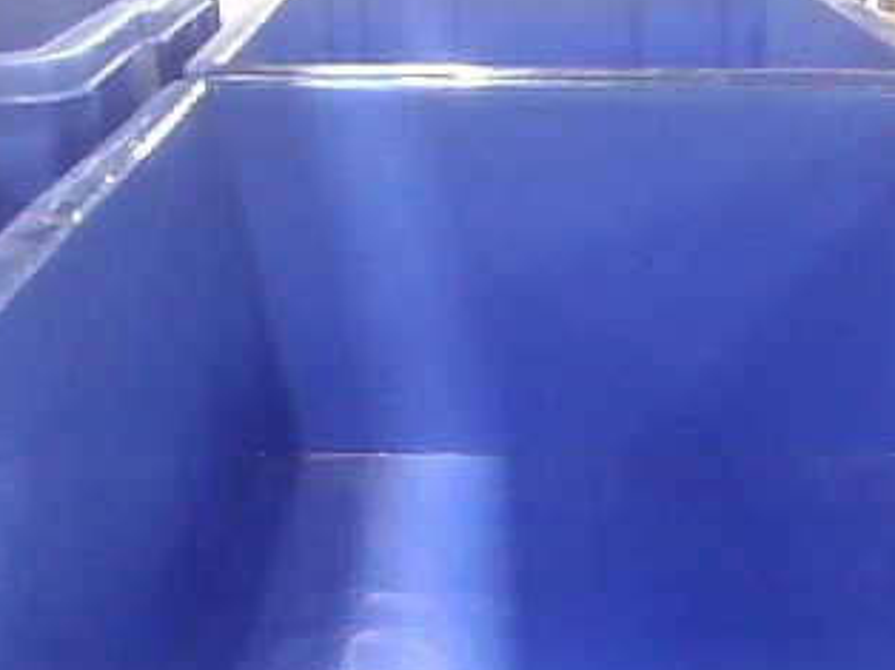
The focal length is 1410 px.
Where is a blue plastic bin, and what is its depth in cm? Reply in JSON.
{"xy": [354, 12], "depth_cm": 99.6}
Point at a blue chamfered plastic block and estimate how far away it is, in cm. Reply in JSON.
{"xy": [146, 21], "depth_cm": 58.3}
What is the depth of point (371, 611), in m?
0.510
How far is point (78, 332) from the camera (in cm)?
37.8
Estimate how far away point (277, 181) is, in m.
0.578
